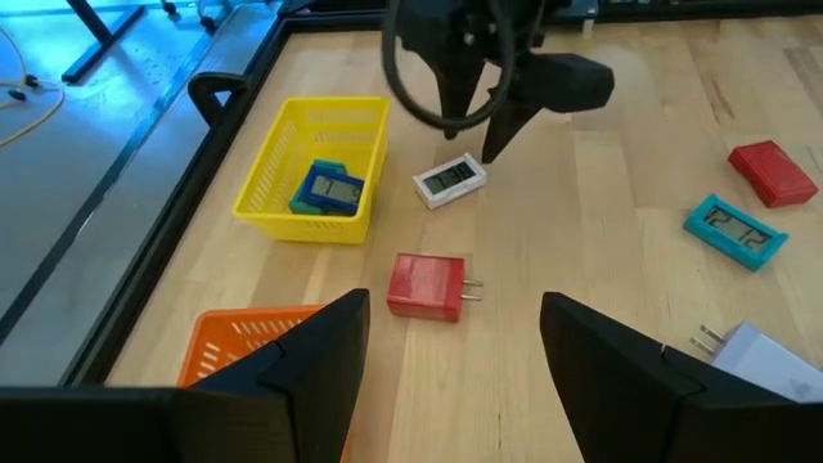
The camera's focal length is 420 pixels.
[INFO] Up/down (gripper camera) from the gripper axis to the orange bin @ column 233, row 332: down
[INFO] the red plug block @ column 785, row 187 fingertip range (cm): 39
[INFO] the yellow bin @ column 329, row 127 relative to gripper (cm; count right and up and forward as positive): [-10, 1, 36]
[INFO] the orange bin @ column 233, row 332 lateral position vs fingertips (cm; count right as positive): -14
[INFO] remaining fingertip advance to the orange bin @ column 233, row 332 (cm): 16
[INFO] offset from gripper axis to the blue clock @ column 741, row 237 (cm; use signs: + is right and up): [25, -6]
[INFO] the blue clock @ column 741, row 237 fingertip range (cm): 33
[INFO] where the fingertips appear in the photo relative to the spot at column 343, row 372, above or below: above
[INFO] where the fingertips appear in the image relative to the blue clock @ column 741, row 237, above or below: below
